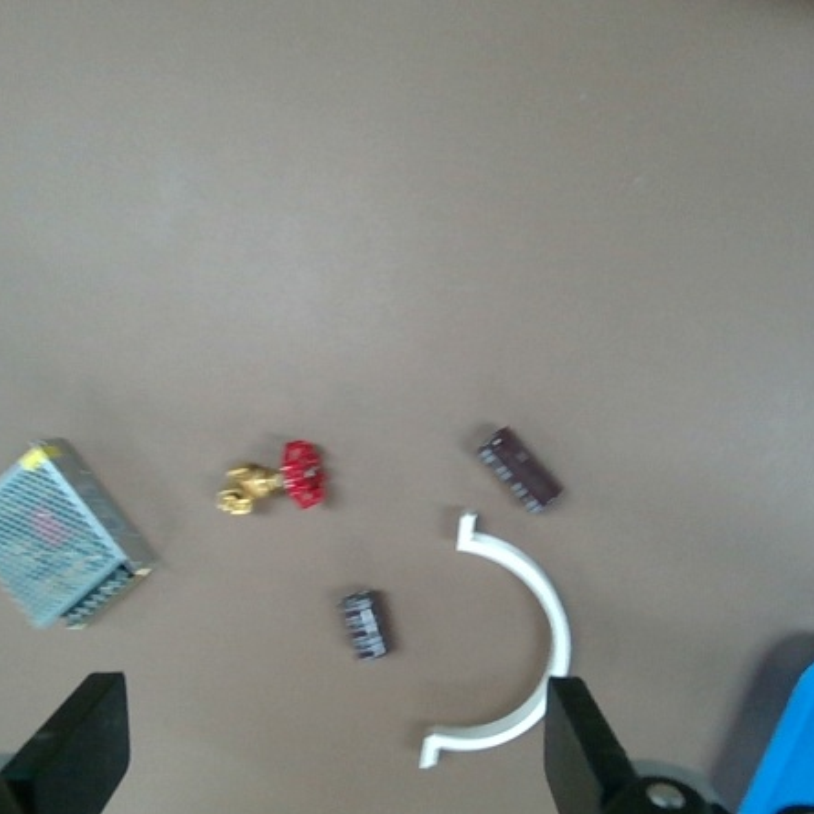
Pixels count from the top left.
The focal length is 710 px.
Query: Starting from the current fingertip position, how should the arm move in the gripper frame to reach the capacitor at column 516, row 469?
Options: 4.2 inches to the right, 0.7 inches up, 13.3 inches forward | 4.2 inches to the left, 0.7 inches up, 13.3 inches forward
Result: 4.2 inches to the right, 0.7 inches up, 13.3 inches forward
